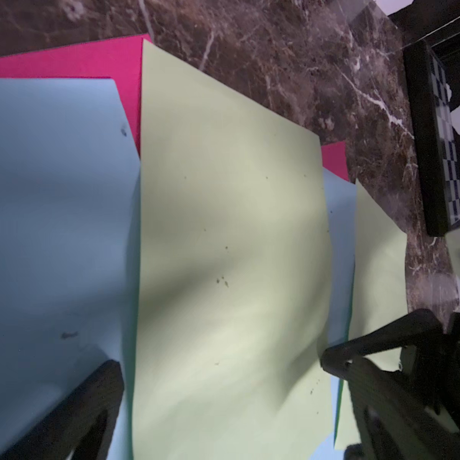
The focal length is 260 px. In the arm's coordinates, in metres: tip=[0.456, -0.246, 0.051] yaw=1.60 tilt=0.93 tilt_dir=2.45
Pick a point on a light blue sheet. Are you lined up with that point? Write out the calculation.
Light blue sheet: at (5, 163)
Where the gripper would land, going straight down: (192, 352)
Error right in the picture ~ -0.071 m
Error up in the picture ~ 0.065 m
Picture right, in the arm's axes = (cos(yaw), sin(yaw)) = (cos(1.60), sin(1.60)) = (-0.029, 1.000)
Picture up, in the arm's axes = (-sin(yaw), cos(yaw)) = (-1.000, -0.029)
Move = error right * picture right + error up * picture up = -0.071 * (-0.029, 1.000) + 0.065 * (-1.000, -0.029) = (-0.063, -0.073) m
New position = tip + move = (0.456, -0.246) + (-0.063, -0.073) = (0.393, -0.319) m
Length of the move = sqrt((-0.063)**2 + (-0.073)**2) = 0.096 m
Lined up (within 0.02 m)? 0.096 >= 0.02, so no
